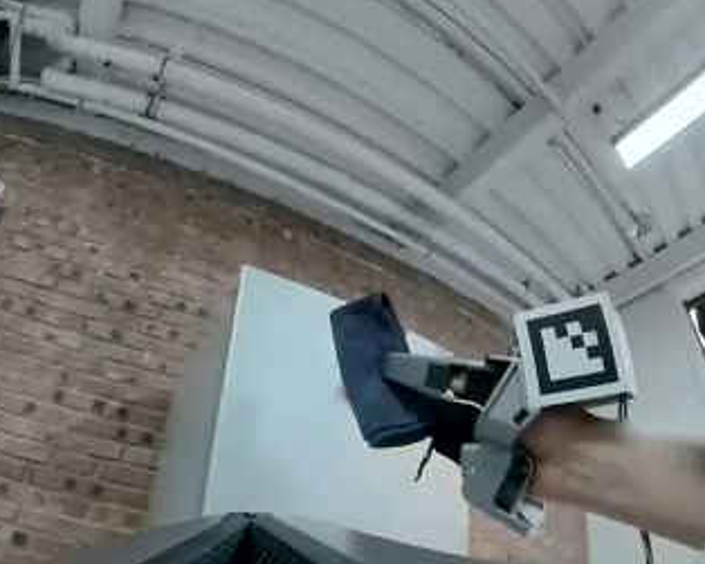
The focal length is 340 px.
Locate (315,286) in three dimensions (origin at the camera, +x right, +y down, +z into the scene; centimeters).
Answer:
(-16.1, 1.8, 152.6)

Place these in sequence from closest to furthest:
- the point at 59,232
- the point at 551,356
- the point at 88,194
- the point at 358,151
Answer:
the point at 551,356
the point at 59,232
the point at 88,194
the point at 358,151

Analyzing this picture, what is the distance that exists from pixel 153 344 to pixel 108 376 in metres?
0.18

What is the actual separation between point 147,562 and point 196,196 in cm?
154.1

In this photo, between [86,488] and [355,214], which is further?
[355,214]

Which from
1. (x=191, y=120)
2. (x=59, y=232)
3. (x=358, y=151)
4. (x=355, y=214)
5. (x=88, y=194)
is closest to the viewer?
(x=59, y=232)

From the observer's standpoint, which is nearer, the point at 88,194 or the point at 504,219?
the point at 88,194

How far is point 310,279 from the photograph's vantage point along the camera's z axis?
60.20 inches

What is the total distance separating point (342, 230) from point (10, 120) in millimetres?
1737

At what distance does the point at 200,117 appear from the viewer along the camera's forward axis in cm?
125.6

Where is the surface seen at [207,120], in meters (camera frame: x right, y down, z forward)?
(-0.542, -0.680, 1.269)

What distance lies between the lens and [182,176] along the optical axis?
1.41m

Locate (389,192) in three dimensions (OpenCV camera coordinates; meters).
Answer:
(0.192, -0.450, 1.785)

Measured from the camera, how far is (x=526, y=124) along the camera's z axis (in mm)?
1671

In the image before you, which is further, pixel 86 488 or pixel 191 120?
pixel 191 120

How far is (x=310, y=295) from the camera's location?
0.58 meters

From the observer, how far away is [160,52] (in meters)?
1.34

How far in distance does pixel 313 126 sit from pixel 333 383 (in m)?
1.16

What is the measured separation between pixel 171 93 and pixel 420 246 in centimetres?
142.4

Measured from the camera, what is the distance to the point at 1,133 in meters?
0.95

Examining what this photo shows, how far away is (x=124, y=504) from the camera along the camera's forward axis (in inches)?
25.13

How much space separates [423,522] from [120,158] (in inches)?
65.32

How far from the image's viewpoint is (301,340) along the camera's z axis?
0.52 meters
